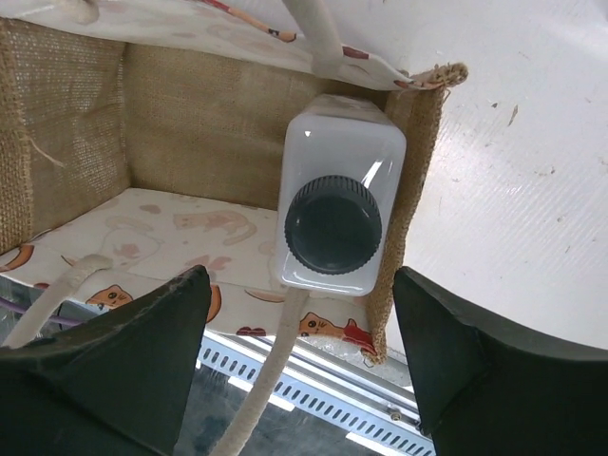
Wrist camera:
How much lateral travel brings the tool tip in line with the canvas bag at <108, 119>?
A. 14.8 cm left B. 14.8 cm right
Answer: A. 14.8 cm left
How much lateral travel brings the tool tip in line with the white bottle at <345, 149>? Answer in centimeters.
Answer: 1.6 cm right.
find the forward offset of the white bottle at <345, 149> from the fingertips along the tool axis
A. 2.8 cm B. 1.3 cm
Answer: A. 2.8 cm
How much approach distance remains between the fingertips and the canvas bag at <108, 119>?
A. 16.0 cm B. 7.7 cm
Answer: A. 16.0 cm
